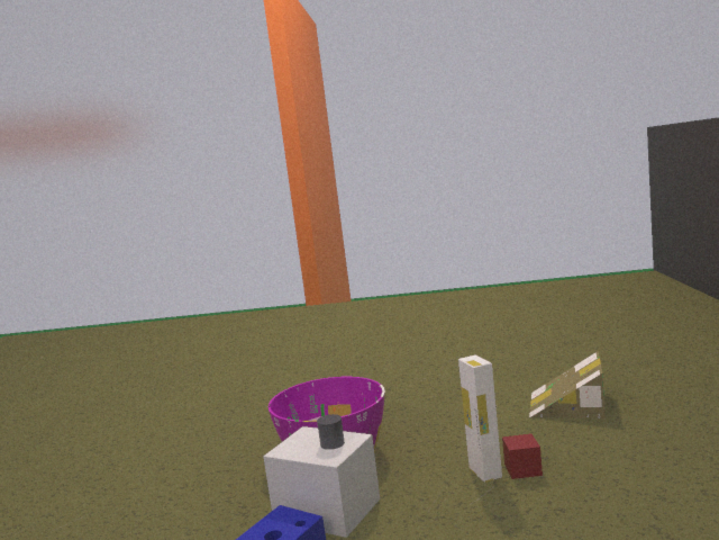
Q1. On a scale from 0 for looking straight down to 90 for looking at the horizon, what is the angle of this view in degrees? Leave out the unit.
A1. 81

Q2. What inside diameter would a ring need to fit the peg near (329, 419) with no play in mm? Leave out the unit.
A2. 21

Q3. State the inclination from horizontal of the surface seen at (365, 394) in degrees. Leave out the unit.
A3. 77

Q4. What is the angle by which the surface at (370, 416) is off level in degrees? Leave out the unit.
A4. 79

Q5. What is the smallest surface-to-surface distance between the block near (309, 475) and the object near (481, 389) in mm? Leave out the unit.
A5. 91

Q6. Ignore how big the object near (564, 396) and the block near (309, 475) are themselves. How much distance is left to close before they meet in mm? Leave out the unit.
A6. 212

